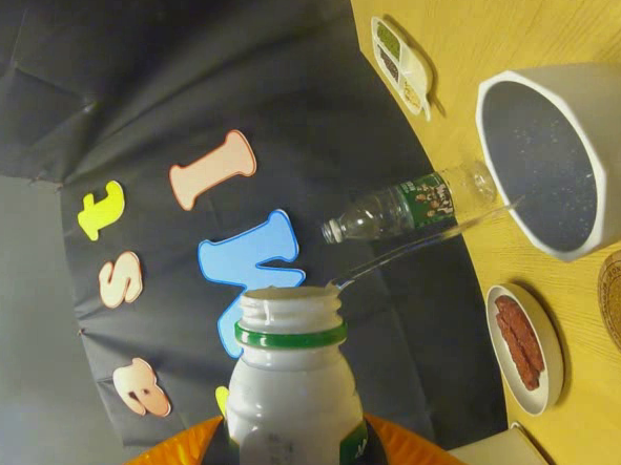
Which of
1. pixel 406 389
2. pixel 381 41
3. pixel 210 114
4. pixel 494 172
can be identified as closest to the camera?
pixel 494 172

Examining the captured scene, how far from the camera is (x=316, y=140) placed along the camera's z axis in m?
0.832

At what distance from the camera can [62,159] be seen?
93.4 centimetres

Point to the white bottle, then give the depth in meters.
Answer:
(295, 437), 0.087 meters

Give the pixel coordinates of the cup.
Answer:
[568, 161]

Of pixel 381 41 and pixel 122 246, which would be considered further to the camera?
pixel 122 246

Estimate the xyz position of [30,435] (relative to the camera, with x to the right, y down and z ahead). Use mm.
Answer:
(-1317, 1007, 911)

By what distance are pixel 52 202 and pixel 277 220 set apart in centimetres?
94.7

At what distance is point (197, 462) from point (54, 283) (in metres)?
1.356

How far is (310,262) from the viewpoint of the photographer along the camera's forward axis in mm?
813

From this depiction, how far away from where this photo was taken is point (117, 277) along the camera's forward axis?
0.978 metres

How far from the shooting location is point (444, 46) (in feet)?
1.137

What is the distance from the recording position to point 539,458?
294 millimetres

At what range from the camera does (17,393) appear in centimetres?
95.2

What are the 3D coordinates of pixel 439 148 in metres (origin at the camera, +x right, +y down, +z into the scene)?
(0.228, -0.178, 0.572)

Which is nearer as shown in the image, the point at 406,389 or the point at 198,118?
the point at 406,389

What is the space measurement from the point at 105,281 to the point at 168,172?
1.540 feet

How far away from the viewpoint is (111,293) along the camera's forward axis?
3.218ft

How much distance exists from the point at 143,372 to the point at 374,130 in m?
1.046
